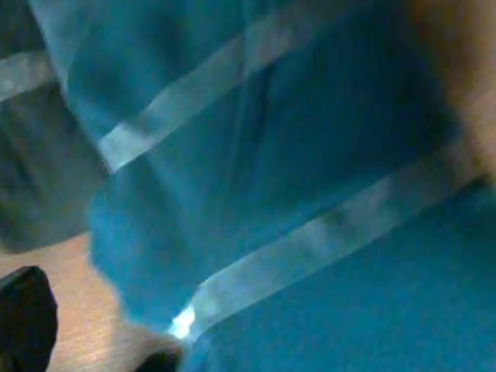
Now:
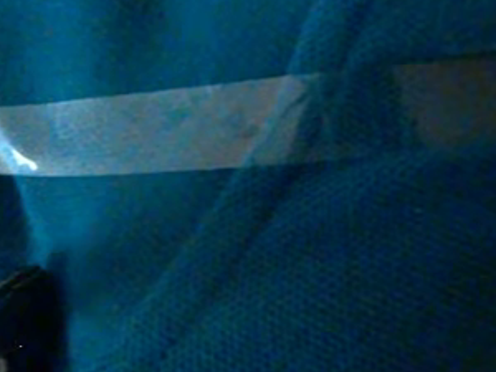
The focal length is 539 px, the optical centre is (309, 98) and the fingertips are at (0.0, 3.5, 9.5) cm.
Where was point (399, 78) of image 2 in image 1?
[291, 10]
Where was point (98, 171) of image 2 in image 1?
[182, 121]
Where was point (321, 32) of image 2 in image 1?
[251, 3]
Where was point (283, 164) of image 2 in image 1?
[263, 67]
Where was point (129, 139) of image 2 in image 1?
[190, 99]
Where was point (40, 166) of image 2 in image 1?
[156, 137]
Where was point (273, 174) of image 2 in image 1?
[260, 75]
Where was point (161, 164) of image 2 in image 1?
[209, 101]
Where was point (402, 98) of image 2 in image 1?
[295, 18]
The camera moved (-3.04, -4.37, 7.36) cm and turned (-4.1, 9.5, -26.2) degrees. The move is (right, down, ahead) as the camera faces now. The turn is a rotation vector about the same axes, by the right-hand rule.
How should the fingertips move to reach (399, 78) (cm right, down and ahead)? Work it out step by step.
Same point in image 1: (291, 10)
Lens distortion: small
Without the rotation = (291, 10) rotated by (4.1, -9.5, 26.2) degrees = (254, -50)
Shift in x = 254 - 399 = -145 px
Pixels from centre = 254 - 309 = -55 px
Depth = (focal length * move right - pixels from centre * move ahead) / shift = (539 * (-3.04) - (-55) * 7.36) / (-145) = (-1638.56 - (-404.8)) / (-145) = -1233.76 / (-145) = 8.5 cm
Right of the camera = (x - centre x) * depth / focal length = (399 - 309) * 8.5 / 539 = 1.4 cm
Down from the camera = (y - centre y) * depth / focal length = (78 - 98) * 8.5 / 539 = -0.3 cm
From the fingertips = (right, down, depth) - fingertips = (1.4, -0.3, 8.5) - (0.0, 3.5, 9.5) = (1.4, -3.8, -1.0) cm
Between the fingers? no
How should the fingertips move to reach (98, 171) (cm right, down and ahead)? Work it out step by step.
Same point in image 1: (182, 121)
Lens distortion: small
Without the rotation = (182, 121) rotated by (4.1, -9.5, 26.2) degrees = (97, 1)
Shift in y = 1 - 171 = -170 px
Pixels from centre = 1 - 98 = -97 px
Depth = (focal length * move down - pixels from centre * move ahead) / shift = (539 * (-4.37) - (-97) * 7.36) / (-170) = (-2355.43 - (-713.92)) / (-170) = -1641.51 / (-170) = 9.7 cm
Right of the camera = (x - centre x) * depth / focal length = (98 - 309) * 9.7 / 539 = -3.8 cm
Down from the camera = (y - centre y) * depth / focal length = (171 - 98) * 9.7 / 539 = 1.3 cm
From the fingertips = (right, down, depth) - fingertips = (-3.8, 1.3, 9.7) - (0.0, 3.5, 9.5) = (-3.8, -2.2, 0.2) cm
Between the fingers? no
